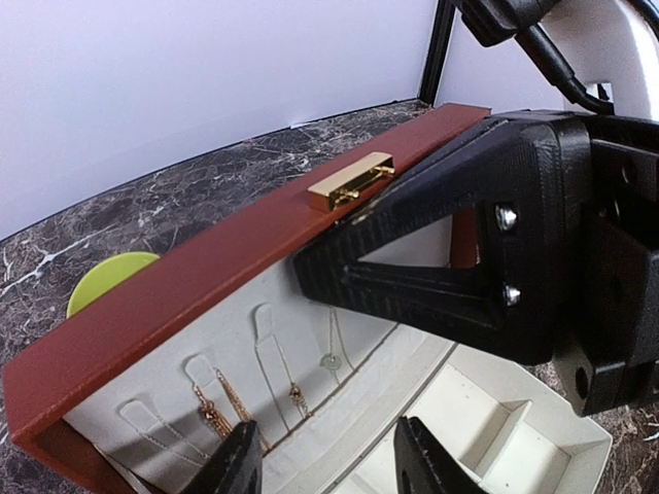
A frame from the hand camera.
Query: nearer the camera? the spot at column 573, row 466 or the spot at column 332, row 172
Result: the spot at column 332, row 172
Query: How far back from the lens is the spot at column 481, row 303 in mm?
Result: 96 millimetres
Query: In this picture, how far from the camera is the spot at column 125, row 114 in mm?
Result: 421 millimetres
Query: Check if the spot at column 273, row 339 is closer to camera than the spot at column 69, row 164. Yes or no?
Result: yes
Query: camera to the spot at column 267, row 402 distance pls
I need it in mm.
Result: 134 millimetres
